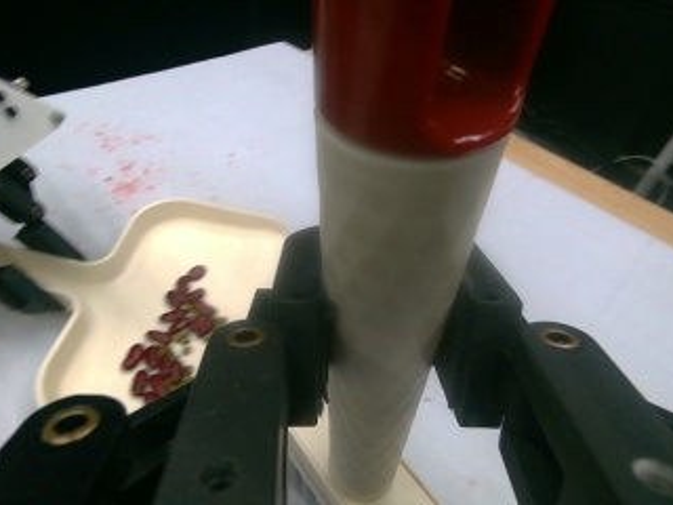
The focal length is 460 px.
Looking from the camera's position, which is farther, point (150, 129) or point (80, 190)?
point (150, 129)

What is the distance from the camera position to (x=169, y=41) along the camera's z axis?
114.5 cm

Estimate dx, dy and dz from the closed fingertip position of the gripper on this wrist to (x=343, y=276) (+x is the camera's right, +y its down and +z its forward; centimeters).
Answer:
(-0.8, -0.3, -3.9)

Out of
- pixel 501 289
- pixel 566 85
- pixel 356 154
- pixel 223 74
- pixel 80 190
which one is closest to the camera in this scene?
pixel 356 154

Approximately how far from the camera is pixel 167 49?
3.768 feet

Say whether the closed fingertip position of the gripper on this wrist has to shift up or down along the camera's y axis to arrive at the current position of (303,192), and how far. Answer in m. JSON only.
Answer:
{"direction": "up", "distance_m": 0.058}

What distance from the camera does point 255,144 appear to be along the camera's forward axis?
17.45 inches

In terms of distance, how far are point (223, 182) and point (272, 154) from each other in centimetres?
6.2

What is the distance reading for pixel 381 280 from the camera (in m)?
0.070

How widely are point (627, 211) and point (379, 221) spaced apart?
504 millimetres

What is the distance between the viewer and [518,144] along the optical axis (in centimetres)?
53.9

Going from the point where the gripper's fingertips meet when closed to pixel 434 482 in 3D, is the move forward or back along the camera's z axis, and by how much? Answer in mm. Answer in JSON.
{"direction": "forward", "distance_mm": 124}

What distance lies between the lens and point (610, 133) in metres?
1.607

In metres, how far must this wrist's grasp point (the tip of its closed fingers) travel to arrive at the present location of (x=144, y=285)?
0.233

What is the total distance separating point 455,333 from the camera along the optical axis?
0.082 m

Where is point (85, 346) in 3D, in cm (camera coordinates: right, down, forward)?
(-14.5, 5.4, 26.4)

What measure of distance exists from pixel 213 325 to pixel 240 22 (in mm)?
1226

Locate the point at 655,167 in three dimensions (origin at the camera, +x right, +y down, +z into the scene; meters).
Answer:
(1.013, -0.270, 1.438)

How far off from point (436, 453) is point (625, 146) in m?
1.701

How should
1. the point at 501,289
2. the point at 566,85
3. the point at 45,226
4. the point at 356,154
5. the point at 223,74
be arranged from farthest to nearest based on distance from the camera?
the point at 566,85
the point at 223,74
the point at 45,226
the point at 501,289
the point at 356,154

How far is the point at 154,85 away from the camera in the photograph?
503mm

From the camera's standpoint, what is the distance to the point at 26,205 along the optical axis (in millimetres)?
262

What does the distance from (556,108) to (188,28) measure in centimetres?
136.9

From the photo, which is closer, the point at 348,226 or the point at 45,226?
the point at 348,226

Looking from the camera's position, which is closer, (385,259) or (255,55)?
(385,259)

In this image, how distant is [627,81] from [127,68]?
5.020 ft

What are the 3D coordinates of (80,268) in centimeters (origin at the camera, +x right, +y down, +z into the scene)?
(-15.9, 1.0, 28.3)
